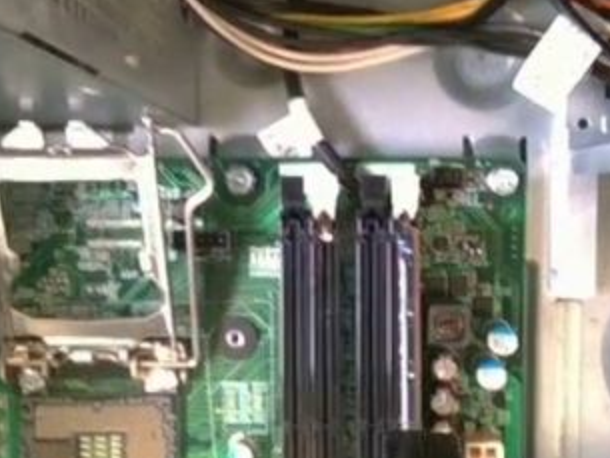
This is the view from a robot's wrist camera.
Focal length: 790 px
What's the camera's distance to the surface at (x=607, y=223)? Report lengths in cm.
approx. 22.8 cm

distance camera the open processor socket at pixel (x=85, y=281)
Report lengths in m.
approx. 0.221 m

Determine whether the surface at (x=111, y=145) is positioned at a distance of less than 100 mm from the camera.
no

